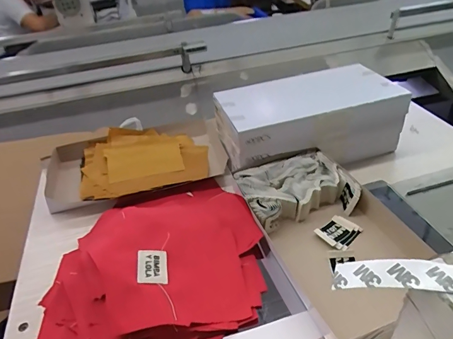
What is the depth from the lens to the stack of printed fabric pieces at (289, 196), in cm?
55.6
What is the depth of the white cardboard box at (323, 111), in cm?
66.1
